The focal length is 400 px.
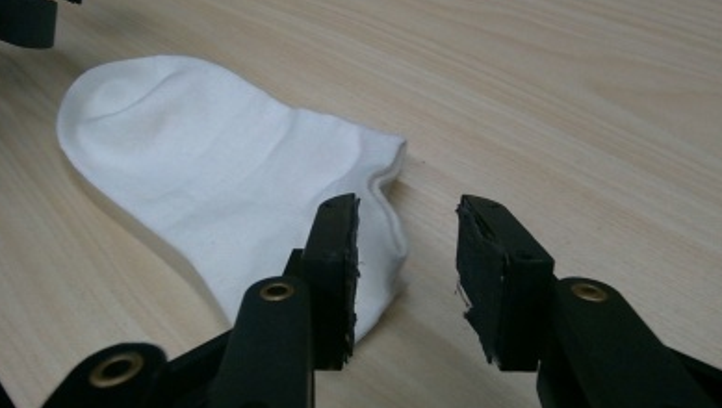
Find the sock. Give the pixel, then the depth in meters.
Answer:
(221, 175), 0.178 meters

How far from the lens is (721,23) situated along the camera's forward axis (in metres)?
0.192

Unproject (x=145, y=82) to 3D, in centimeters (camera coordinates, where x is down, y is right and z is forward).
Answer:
(-6.0, -10.6, 20.0)

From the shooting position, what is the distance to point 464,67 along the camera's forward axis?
0.197m

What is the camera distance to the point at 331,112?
0.193m

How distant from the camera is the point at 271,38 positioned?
22.7 cm

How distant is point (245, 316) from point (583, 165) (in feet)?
0.491

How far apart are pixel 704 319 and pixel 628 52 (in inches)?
5.05

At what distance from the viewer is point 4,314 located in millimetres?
160

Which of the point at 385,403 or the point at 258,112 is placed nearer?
the point at 385,403

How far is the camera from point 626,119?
17.0 cm

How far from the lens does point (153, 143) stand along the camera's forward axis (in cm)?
18.5

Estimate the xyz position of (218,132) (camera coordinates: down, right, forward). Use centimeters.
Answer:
(-3.3, -6.5, 18.7)

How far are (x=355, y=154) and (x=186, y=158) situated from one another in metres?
0.077

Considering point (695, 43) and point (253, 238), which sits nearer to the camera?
point (253, 238)

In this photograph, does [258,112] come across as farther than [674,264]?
Yes

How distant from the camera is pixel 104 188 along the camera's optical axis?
177mm

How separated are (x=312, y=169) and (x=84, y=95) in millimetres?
123
